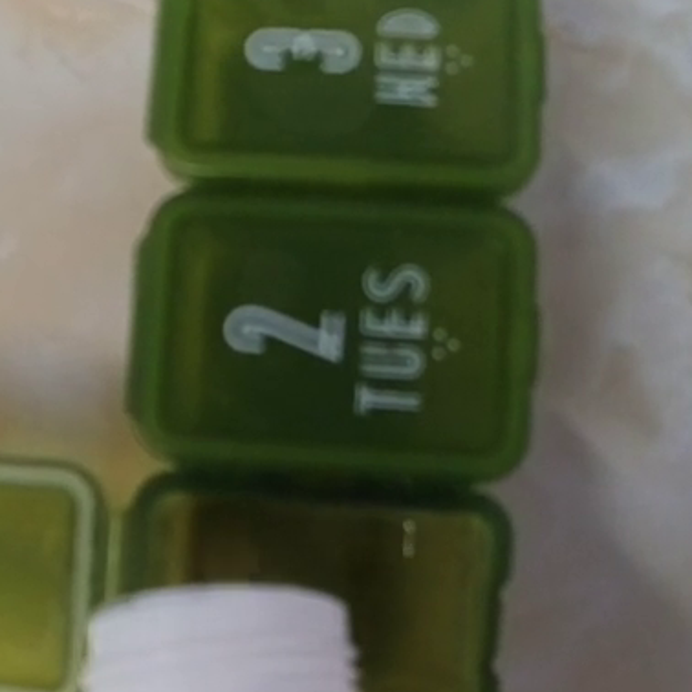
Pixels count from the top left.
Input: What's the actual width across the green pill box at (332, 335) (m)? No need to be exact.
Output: 0.03 m.
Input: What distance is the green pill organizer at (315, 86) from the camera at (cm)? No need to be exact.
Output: 9 cm.
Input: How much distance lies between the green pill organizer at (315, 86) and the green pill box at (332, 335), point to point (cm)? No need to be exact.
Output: 3 cm.
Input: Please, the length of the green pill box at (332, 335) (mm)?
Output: 41 mm.
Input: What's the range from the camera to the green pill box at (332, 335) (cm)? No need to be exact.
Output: 9 cm.
